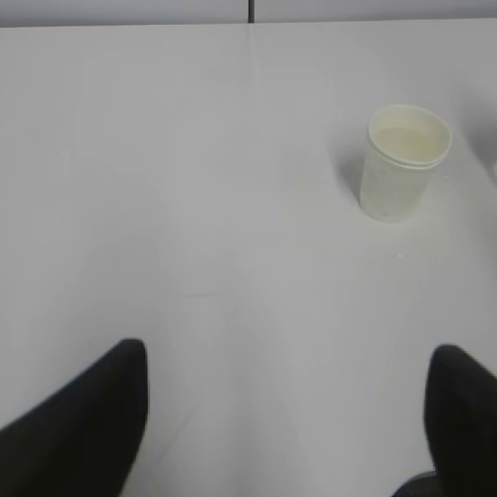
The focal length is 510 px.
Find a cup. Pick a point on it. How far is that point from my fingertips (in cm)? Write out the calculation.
Where the fingertips would meet: at (294, 370), depth ≈ 12.0 cm
Cup: at (410, 140), depth ≈ 43.1 cm
Ahead = object depth - fingertip depth = 43.1 - 12.0 = 31.1 cm
Right of the fingertips ≈ 10.4 cm
Down from the fingertips ≈ -11.1 cm
Straight-line distance = √(ahead² + right² + down²) = √(31.1² + 10.4² + (-11.1)²) = 34.6 cm
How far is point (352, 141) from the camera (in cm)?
54.6
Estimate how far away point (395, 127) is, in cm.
43.4
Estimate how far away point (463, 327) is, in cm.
40.8
